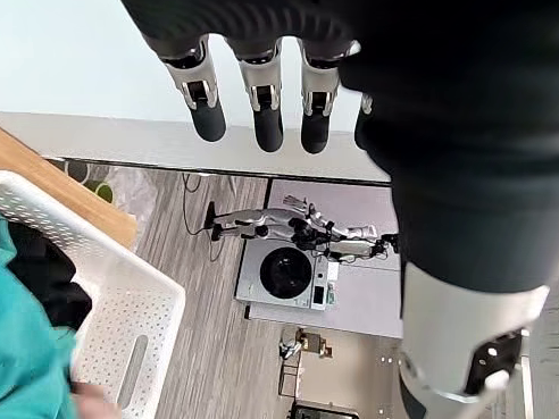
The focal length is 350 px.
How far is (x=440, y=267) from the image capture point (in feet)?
0.238

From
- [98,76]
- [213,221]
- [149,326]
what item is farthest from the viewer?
[213,221]

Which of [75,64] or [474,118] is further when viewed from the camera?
[75,64]

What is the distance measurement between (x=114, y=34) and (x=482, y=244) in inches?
14.19

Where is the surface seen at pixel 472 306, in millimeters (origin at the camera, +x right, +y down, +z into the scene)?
(42, 21, 75)

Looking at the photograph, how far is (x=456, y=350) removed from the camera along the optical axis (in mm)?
85

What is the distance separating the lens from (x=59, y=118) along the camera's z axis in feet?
1.182

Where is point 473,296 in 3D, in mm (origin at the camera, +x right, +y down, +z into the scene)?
(41, 19, 73)

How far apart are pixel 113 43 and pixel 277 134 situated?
0.239 meters

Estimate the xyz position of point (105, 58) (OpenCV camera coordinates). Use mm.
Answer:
(-156, -137, 337)

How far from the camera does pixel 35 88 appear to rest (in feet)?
1.173

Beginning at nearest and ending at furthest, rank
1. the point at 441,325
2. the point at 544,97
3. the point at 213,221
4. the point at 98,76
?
the point at 544,97 → the point at 441,325 → the point at 98,76 → the point at 213,221

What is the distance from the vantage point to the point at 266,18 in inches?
3.04

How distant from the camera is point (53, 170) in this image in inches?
18.37

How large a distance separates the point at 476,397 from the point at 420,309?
3.4 cm

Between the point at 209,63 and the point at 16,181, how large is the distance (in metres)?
0.218

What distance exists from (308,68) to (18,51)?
1.172ft

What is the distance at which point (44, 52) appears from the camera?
35.4 cm

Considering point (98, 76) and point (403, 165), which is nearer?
point (403, 165)

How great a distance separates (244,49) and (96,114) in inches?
10.84

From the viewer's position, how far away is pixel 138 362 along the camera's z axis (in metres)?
0.512

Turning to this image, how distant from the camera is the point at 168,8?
0.252ft

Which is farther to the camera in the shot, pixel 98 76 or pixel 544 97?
pixel 98 76
